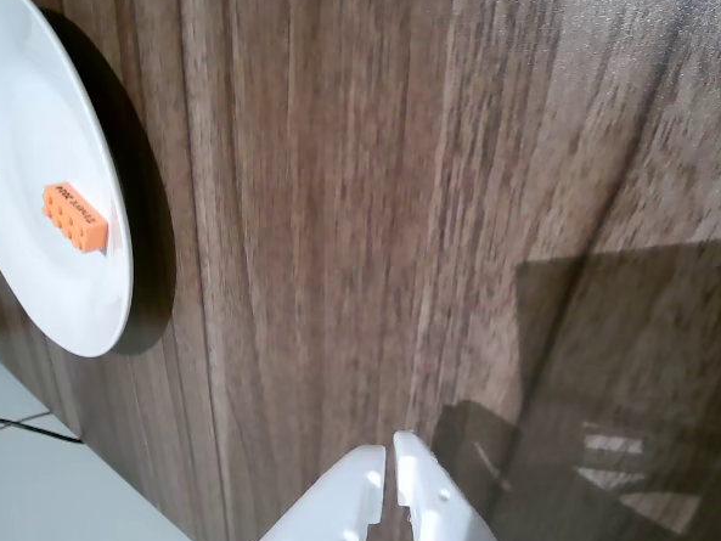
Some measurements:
Q1. Can you tell if the spot at pixel 452,48 is closer to the camera than the spot at pixel 229,29? True or false?
A1. True.

Q2. Can you tell if the spot at pixel 112,209 is closer to the camera than the spot at pixel 613,68? True or false?
A2. False.

Q3. Can you tell if the spot at pixel 523,514 is closer to the camera than the spot at pixel 62,61? True or false?
A3. True.

